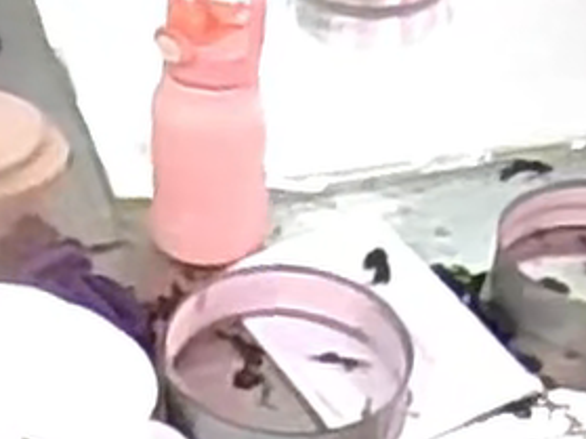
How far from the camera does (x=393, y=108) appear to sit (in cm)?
164.5

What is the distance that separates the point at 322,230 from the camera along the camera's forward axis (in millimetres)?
1324

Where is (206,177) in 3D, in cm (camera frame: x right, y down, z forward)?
(-7.0, -3.4, 123.9)

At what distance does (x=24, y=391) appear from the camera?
1066mm

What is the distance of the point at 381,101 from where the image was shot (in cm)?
165.5

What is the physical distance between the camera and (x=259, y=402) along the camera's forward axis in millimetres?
1143

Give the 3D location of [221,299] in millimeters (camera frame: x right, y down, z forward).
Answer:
(-56, 62, 1193)

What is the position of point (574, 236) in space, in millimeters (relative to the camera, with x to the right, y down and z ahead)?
(236, 15, 1316)

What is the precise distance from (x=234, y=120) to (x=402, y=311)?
204 mm

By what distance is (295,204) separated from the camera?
4.456ft

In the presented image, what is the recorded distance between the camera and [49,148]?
1.29 metres

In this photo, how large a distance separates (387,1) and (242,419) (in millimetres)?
666

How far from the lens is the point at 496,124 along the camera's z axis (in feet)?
5.27

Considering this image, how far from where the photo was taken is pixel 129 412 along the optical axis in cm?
109.4

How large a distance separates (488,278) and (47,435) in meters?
0.43

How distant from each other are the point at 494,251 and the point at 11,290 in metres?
0.41

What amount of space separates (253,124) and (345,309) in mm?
167

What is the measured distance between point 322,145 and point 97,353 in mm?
600
